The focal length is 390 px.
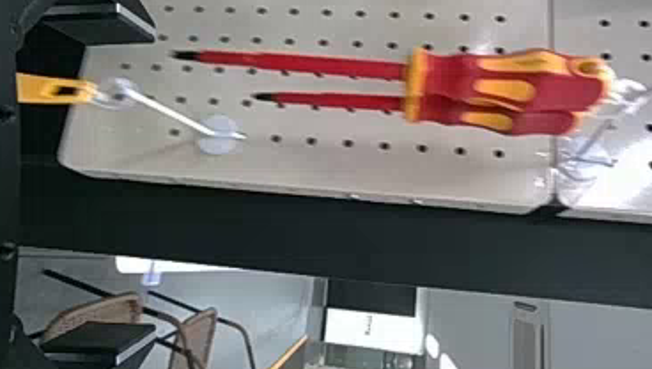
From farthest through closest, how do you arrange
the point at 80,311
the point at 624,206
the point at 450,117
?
the point at 80,311 → the point at 624,206 → the point at 450,117

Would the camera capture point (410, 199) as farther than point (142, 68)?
No

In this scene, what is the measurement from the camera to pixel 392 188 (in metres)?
0.294

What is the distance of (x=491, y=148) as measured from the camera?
291 millimetres

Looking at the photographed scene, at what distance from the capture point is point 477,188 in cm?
28.6

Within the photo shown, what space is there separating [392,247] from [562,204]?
0.432 ft

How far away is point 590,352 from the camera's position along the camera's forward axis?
2907mm

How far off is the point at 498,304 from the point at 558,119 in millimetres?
3846

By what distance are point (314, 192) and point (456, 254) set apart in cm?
12.6

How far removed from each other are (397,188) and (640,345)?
3.682 metres

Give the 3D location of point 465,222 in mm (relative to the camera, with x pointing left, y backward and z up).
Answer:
(-115, -312, -31)

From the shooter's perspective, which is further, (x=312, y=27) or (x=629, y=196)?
(x=312, y=27)

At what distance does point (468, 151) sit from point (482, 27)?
0.355ft

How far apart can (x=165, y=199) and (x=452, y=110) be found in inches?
10.14

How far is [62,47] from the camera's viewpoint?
0.391 m

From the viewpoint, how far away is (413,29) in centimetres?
31.9

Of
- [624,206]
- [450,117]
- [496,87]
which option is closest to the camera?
[496,87]

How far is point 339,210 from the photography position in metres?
0.328

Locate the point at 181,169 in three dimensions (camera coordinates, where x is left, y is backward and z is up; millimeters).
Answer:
(117, -317, 12)

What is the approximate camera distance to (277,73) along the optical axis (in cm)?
32.5

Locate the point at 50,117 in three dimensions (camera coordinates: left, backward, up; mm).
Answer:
(265, -377, 64)

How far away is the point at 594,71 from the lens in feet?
0.591
